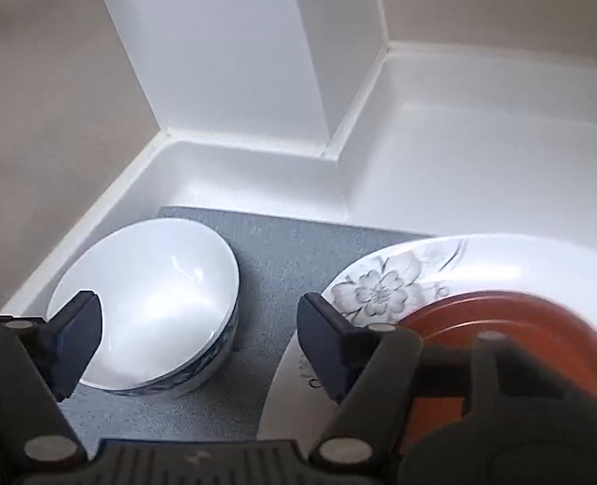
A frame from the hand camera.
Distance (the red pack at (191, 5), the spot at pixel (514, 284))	Not in the image.
flowered plate position in the image	(487, 263)
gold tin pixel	Not visible.
